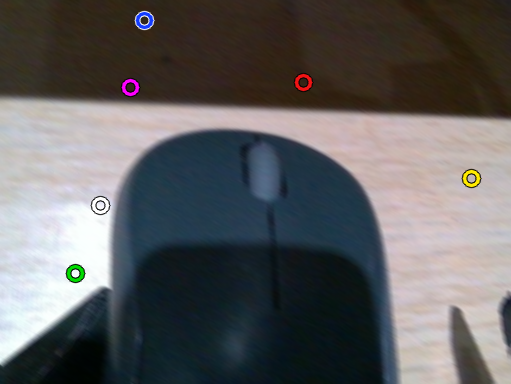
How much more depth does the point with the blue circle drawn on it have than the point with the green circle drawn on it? approx. 3.0 centimetres
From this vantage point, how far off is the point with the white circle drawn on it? approx. 11.3 centimetres
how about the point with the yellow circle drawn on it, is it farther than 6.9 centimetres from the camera yep
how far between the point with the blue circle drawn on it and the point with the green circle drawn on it approx. 7.4 centimetres
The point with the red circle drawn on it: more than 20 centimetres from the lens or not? nope
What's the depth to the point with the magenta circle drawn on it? approx. 12.6 centimetres
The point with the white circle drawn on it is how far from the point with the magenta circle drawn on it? approx. 3.4 centimetres
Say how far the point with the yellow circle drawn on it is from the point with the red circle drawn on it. approx. 5.7 centimetres
